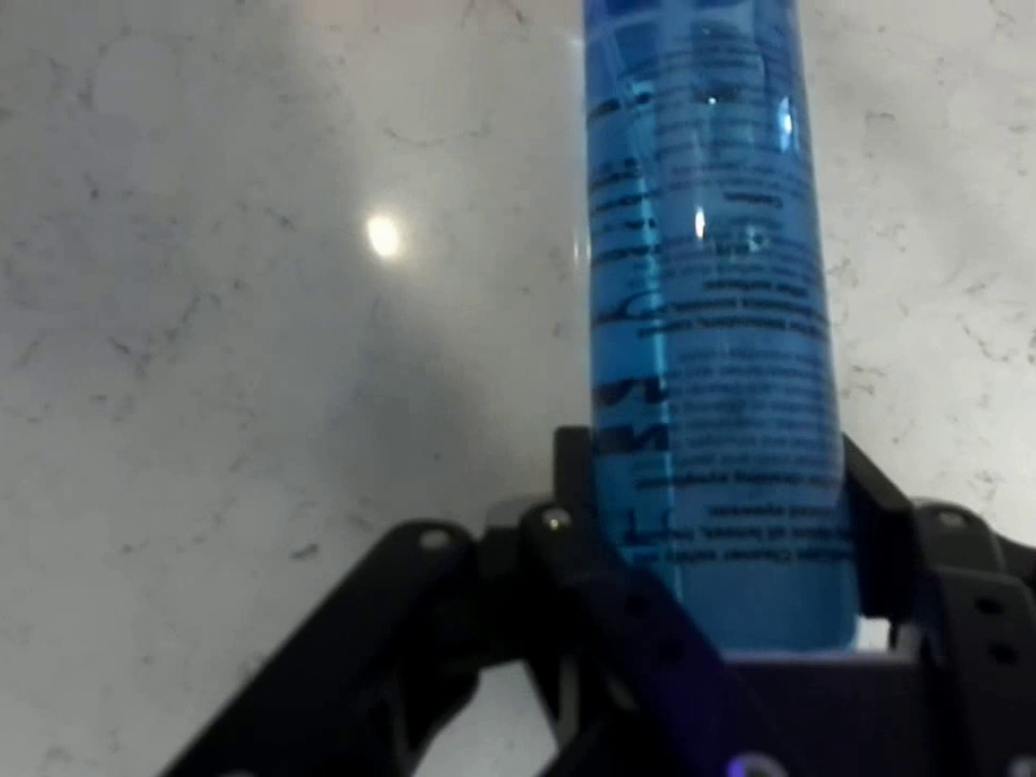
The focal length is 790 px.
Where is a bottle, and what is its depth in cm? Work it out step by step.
Location: (712, 373)
Opposite edges: (592, 335), (826, 312)
Size in pixels = √((826 − 592)² + (335 − 312)²) = 235 px
Actual size ≈ 4.2 cm
Depth = focal length × actual size ÷ size in pixels = 790 × 4.2 ÷ 235 = 14.1 cm
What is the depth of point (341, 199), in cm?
18.8
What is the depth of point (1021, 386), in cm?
18.2
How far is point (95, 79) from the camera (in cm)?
19.3
